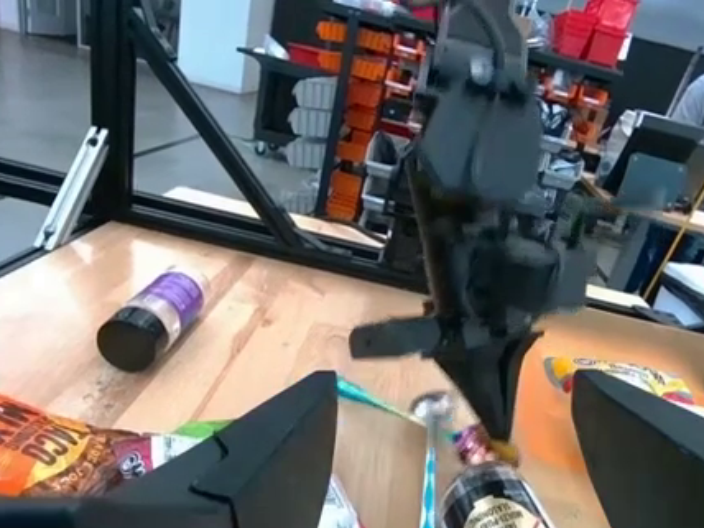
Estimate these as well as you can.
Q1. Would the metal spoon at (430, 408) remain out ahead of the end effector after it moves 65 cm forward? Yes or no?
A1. no

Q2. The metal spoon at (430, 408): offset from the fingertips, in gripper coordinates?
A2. 1.1 cm to the right, then 18.6 cm down, then 28.9 cm forward

